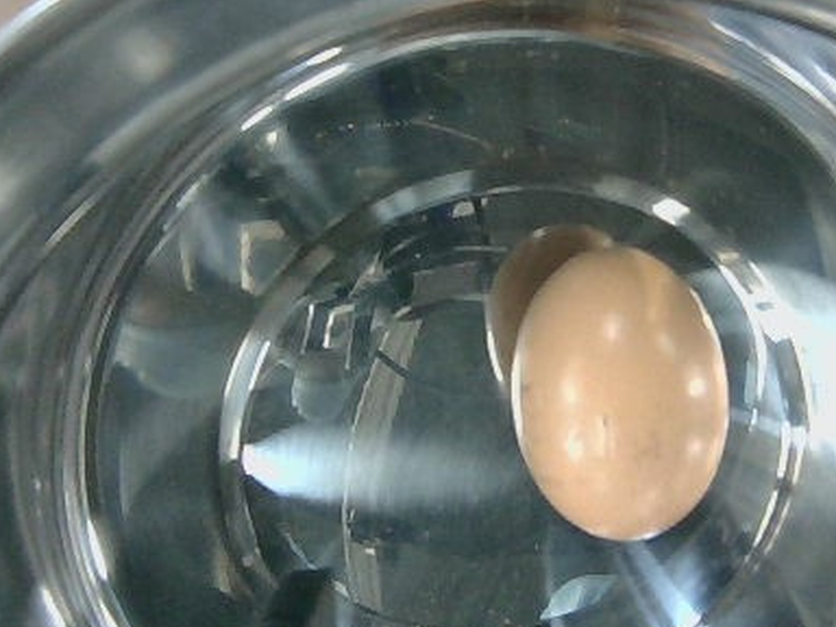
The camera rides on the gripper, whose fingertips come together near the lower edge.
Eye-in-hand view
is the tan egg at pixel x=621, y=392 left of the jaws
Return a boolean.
false
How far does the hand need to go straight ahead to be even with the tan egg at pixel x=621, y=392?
1.5 in
